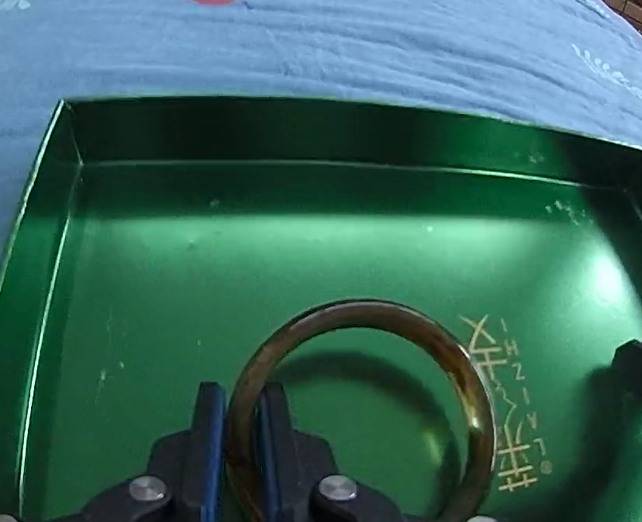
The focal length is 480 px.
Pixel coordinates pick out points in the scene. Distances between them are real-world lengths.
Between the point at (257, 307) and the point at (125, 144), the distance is 8.4 cm.
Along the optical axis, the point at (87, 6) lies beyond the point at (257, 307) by 12.2 cm.
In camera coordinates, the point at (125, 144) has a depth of 17.0 cm.
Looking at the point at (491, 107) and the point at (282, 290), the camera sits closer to the point at (282, 290).
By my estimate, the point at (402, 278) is 16.9 cm from the camera.
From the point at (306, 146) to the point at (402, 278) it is 6.6 cm.
